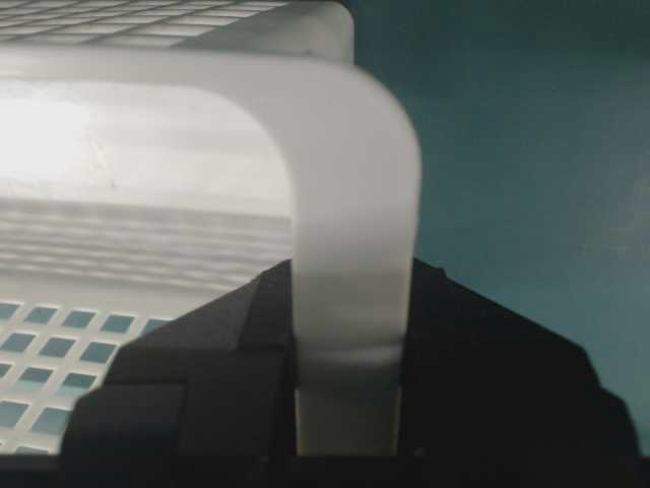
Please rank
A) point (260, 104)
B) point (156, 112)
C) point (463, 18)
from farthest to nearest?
point (156, 112)
point (463, 18)
point (260, 104)

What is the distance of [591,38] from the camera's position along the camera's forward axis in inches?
7.18

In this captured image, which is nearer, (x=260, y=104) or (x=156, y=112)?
(x=260, y=104)

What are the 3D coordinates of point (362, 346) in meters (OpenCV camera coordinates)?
(0.007, 0.015, 0.108)

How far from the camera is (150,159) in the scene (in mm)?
226

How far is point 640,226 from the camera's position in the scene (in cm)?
20.7

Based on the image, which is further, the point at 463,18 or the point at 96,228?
the point at 96,228

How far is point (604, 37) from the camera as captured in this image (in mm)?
181

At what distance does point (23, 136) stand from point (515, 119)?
0.166m

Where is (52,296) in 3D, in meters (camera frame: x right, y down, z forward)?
(-0.103, 0.016, 0.253)

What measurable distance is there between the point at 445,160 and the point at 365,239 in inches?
4.55

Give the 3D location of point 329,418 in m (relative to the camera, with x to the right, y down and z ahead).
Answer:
(0.002, 0.029, 0.116)

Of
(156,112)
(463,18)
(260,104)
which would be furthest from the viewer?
(156,112)

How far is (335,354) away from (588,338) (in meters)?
0.153

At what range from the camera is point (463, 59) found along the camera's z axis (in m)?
0.191

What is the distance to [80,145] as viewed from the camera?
229 mm

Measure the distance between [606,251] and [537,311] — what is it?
31 mm

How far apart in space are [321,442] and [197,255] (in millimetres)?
137

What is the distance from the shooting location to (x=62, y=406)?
20.9 cm

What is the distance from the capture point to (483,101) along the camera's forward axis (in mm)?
196

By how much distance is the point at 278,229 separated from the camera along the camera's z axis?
232 millimetres

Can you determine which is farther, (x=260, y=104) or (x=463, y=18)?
(x=463, y=18)

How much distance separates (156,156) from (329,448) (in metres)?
0.139
